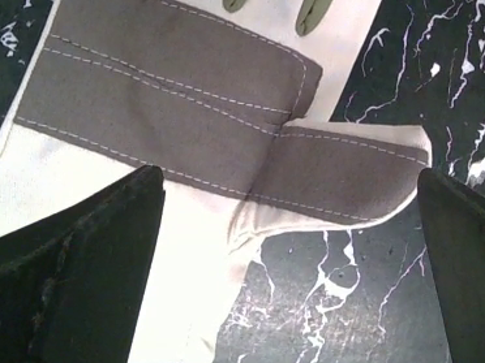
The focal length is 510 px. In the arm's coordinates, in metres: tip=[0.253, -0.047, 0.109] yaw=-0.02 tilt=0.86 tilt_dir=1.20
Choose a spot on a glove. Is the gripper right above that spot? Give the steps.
Glove: at (185, 83)
Going straight down, the gripper lands at: (222, 141)
Error right in the picture ≈ -0.015 m
Error up in the picture ≈ 0.026 m
Picture right, in the arm's axes = (cos(yaw), sin(yaw)) = (cos(-0.02), sin(-0.02)) = (1.000, -0.020)
Picture up, in the arm's axes = (-sin(yaw), cos(yaw)) = (0.020, 1.000)
Move = error right * picture right + error up * picture up = -0.015 * (1.000, -0.020) + 0.026 * (0.020, 1.000) = (-0.014, 0.026) m
New position = tip + move = (0.253, -0.047) + (-0.014, 0.026) = (0.239, -0.021) m
Distance to move = sqrt((-0.014)^2 + 0.026^2) = 0.030 m
Lined up (within 0.02 m)? 0.030 >= 0.02, so no
